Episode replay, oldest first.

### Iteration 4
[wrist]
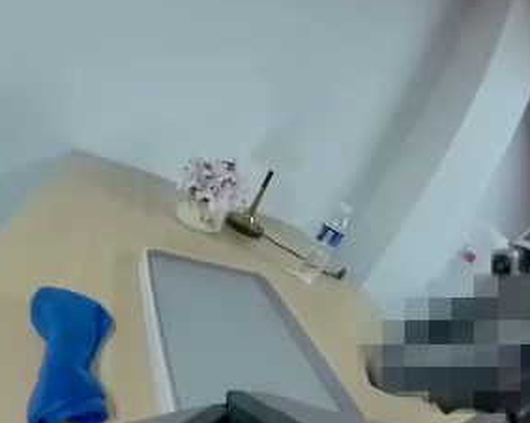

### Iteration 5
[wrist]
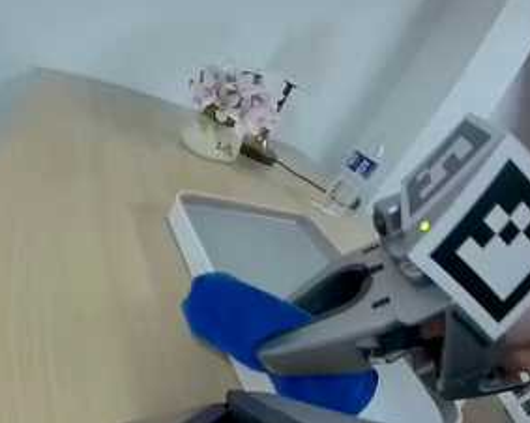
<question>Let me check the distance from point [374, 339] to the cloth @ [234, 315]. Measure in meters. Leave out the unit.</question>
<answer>0.091</answer>
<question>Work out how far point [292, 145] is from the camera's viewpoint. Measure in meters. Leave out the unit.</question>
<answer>1.226</answer>
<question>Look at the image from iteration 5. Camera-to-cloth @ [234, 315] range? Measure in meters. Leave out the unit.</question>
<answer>0.182</answer>
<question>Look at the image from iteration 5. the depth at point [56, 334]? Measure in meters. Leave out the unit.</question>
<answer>0.148</answer>
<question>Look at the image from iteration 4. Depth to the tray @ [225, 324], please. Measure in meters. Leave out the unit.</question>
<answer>0.379</answer>
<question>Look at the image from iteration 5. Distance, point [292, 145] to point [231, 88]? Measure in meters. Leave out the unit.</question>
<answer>0.766</answer>
